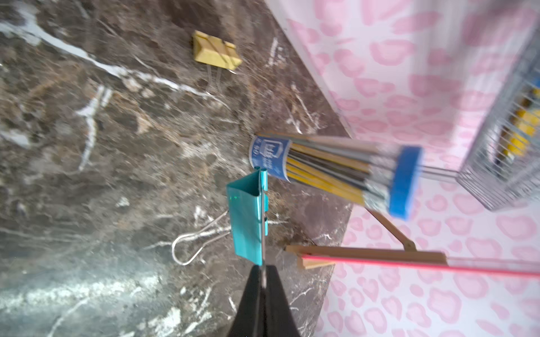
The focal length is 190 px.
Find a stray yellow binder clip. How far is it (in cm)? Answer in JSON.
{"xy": [214, 52], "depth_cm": 20.6}
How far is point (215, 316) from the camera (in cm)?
31.0
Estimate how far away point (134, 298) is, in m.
0.21
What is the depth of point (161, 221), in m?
0.22
